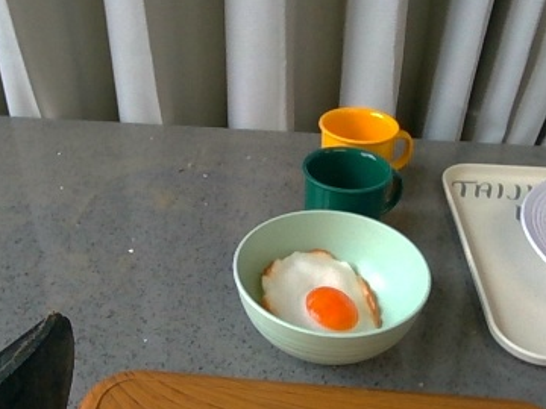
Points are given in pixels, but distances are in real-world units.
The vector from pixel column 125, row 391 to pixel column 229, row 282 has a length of 13.2 centimeters.
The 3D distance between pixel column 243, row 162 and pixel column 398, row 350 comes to 28.8 centimeters.
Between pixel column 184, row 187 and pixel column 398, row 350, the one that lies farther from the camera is pixel column 184, row 187.
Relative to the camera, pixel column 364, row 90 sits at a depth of 65.6 centimeters.
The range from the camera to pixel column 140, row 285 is 45.9 centimeters.
